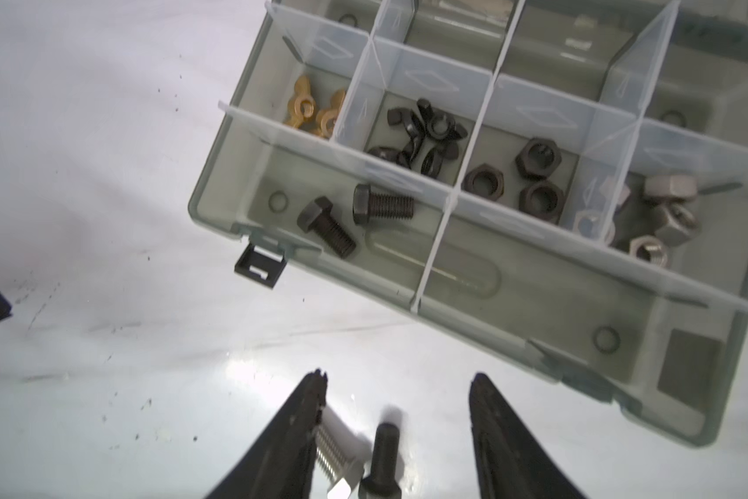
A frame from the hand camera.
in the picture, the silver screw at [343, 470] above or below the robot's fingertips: below
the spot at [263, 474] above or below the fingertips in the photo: below
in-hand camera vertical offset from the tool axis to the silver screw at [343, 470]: down 5 inches
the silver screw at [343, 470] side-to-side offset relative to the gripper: left 1 inch
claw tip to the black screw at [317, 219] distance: 5 inches
